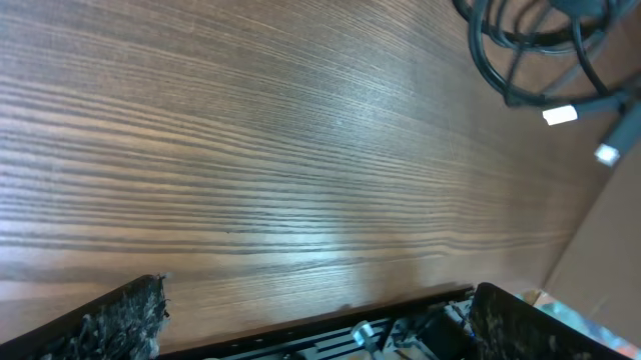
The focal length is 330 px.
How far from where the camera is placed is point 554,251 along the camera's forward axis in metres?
0.78

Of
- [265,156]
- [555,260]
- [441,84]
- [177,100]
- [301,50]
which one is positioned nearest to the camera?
[177,100]

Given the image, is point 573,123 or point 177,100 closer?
point 177,100

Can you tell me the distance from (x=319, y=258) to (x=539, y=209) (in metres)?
0.49

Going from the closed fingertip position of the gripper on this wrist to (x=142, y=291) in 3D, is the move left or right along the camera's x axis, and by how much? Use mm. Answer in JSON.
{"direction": "left", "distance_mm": 46}

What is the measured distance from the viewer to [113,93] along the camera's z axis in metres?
0.20

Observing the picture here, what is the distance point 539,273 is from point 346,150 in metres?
0.73

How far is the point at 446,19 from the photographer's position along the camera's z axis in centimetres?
31.2

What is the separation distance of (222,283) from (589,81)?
2.010 ft

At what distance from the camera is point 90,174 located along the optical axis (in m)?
0.21

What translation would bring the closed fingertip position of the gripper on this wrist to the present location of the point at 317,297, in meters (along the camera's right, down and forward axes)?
(-0.003, 0.106, 0.293)

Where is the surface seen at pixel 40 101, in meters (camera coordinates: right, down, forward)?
(-0.161, -0.046, 0.184)

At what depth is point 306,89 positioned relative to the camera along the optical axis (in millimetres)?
267

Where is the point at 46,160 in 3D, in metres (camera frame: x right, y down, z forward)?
(-0.169, -0.013, 0.197)

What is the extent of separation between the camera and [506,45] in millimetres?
373

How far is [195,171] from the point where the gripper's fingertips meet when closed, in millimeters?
184

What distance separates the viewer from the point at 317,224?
33.8 centimetres

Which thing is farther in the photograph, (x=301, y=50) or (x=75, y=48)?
(x=301, y=50)

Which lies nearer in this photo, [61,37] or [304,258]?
[61,37]

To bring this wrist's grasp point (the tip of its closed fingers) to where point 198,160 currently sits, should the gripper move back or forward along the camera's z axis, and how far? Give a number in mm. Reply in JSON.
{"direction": "forward", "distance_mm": 151}

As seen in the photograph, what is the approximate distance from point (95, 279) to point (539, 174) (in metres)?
0.64

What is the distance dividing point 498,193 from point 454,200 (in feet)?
0.36

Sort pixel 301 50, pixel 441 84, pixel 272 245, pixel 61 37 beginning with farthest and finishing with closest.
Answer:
1. pixel 441 84
2. pixel 272 245
3. pixel 301 50
4. pixel 61 37

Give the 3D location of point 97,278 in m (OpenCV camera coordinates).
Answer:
(-0.169, 0.074, 0.243)

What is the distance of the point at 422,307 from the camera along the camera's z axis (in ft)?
1.65

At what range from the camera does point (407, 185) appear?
1.261 feet
